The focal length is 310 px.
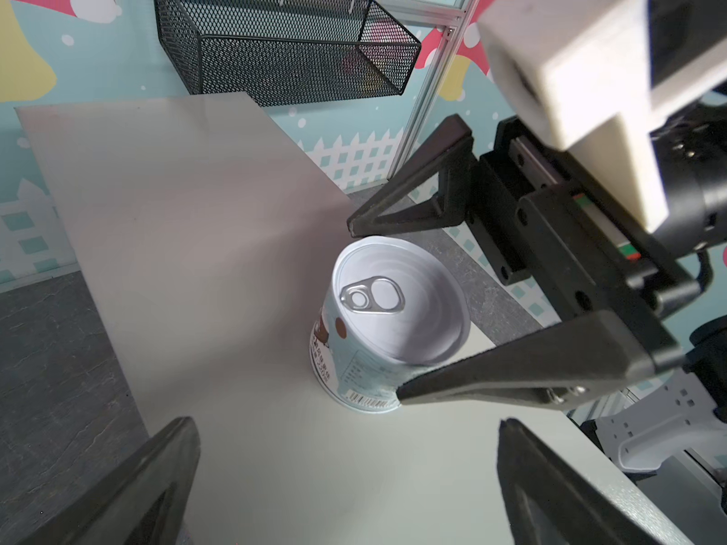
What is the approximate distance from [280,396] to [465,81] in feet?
2.841

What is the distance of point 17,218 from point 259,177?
477mm

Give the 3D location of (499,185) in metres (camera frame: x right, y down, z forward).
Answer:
(0.071, -0.043, 0.165)

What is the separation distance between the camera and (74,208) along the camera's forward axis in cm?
19.5

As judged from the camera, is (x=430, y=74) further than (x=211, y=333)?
Yes

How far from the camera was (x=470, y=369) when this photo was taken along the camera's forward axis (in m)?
0.120

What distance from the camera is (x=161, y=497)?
79 millimetres

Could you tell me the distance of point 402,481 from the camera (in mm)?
164

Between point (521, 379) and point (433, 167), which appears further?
point (433, 167)

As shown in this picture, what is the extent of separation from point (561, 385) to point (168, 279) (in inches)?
8.24

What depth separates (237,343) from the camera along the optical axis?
0.584ft

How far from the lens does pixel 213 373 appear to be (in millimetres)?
164

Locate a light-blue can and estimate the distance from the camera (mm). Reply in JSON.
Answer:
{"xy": [395, 302], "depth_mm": 155}

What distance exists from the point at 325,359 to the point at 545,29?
0.148 metres

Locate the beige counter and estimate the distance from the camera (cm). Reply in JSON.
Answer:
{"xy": [186, 212], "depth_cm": 22.4}

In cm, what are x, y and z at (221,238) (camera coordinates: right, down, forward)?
(-10.6, -2.4, 21.9)

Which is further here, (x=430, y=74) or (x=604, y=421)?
(x=430, y=74)

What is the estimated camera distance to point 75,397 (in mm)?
413

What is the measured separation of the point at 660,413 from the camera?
410 millimetres
